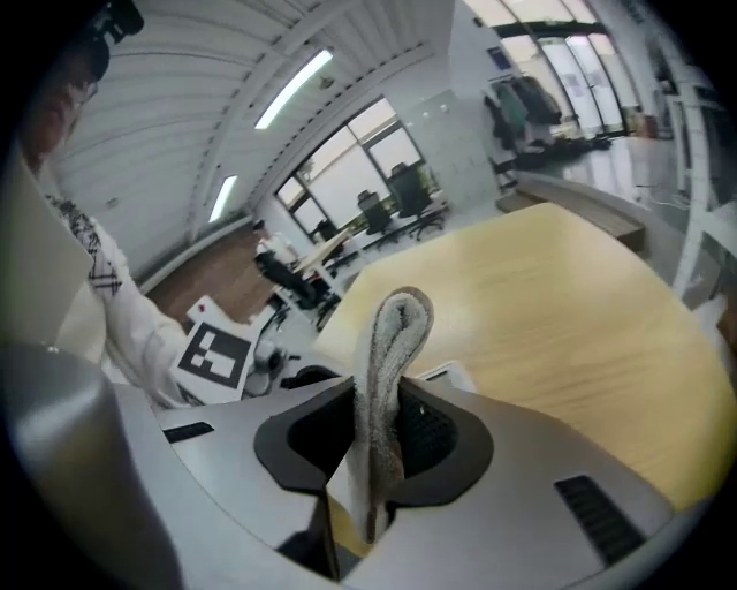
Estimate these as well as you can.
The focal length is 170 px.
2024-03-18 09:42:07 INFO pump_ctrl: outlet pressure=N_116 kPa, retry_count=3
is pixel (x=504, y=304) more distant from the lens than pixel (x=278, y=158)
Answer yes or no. No.
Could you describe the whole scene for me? This is a wide, fisheye view of a bright room with a white ceiling, long ceiling lights and large windows. In front, a grey and black gripper pinches a folded cloth next to a light wooden table. Further back there are dark office chairs, a person near a desk, and clothes hanging near a glass door.
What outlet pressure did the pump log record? N_116 kPa
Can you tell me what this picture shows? A gripper holds a folded, light-coloured cloth beside a pale wooden table in a bright office-like room, with people in the background and at the left edge.
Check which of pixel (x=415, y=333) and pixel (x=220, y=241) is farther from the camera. I think pixel (x=220, y=241).
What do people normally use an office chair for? It is used for sitting at a desk while working.
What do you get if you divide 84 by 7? 12
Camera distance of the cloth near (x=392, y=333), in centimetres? That's 9.8cm.
